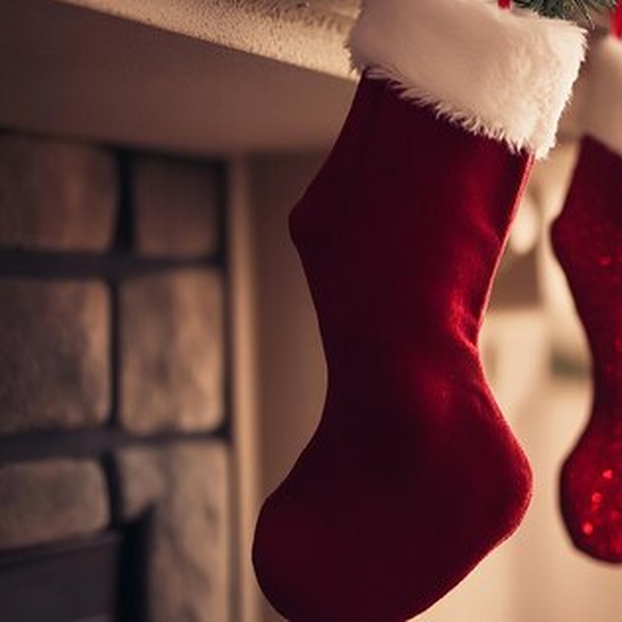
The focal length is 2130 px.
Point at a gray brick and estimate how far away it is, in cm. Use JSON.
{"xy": [172, 351], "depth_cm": 186.8}
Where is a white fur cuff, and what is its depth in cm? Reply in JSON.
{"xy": [467, 56], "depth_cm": 149.8}
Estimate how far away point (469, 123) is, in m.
1.505
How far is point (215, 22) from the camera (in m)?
1.451
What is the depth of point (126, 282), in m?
1.820
